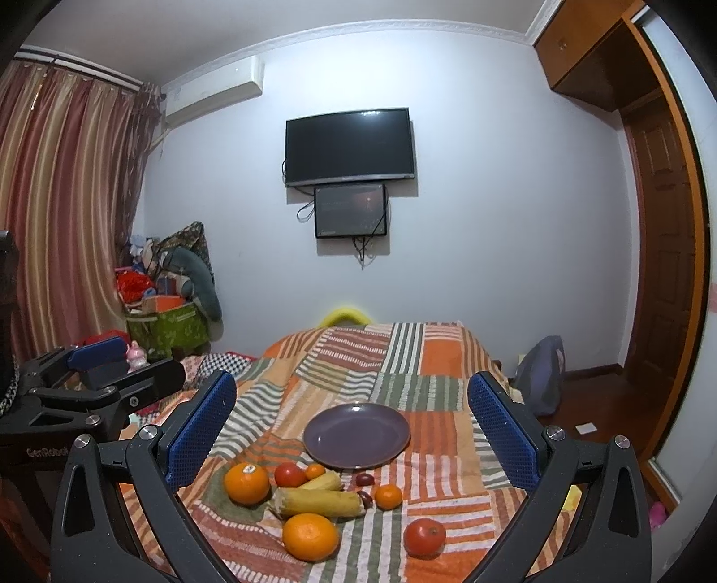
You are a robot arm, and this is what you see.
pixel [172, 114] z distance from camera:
144.1 centimeters
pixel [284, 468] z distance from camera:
33.7 centimeters
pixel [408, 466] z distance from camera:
37.3 centimeters
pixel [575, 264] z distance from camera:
132.0 centimeters
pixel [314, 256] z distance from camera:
158.8 centimeters
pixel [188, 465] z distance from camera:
6.7 centimeters
